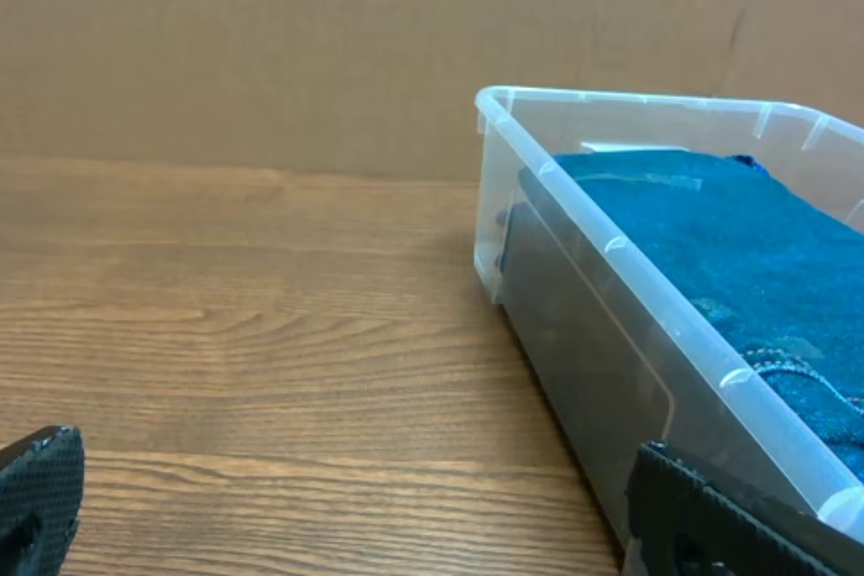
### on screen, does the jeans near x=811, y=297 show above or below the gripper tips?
Above

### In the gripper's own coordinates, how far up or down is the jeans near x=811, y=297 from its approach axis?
Down 5.6 cm

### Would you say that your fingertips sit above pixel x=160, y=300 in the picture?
No

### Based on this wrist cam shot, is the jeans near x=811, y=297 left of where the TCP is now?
No

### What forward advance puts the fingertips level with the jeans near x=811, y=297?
14.9 cm

